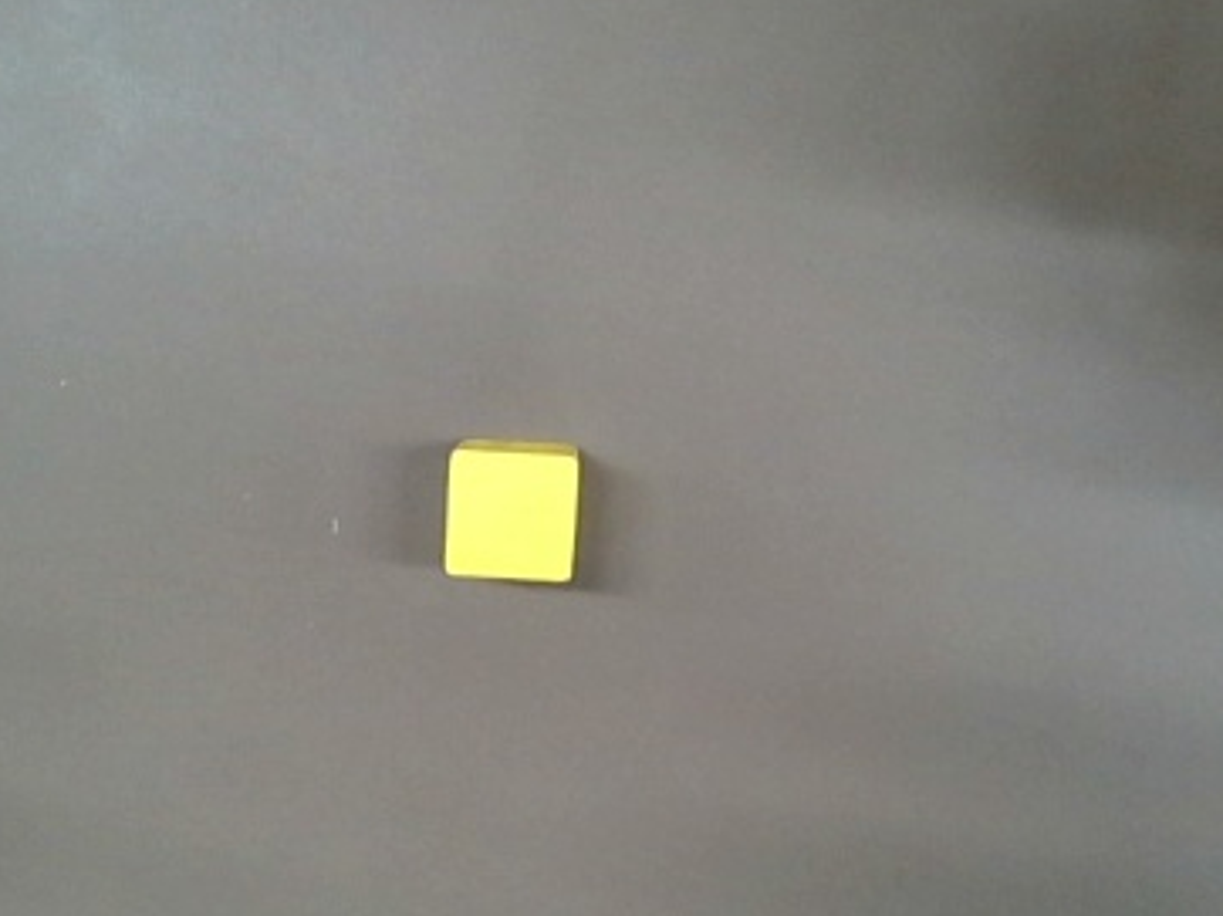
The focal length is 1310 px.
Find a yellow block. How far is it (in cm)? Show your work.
Pixel: (511, 488)
Endpoints: (507, 580), (517, 445)
Size in pixels = √((517 - 507)² + (580 - 445)²) = 135 px
True size ≈ 5.2 cm
Distance from the camera = focal length × true size / size in pixels = 1310 × 5.2 / 135 = 50.5 cm
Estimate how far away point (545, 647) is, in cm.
56.1
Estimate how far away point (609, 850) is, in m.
0.571
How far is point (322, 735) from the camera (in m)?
0.571
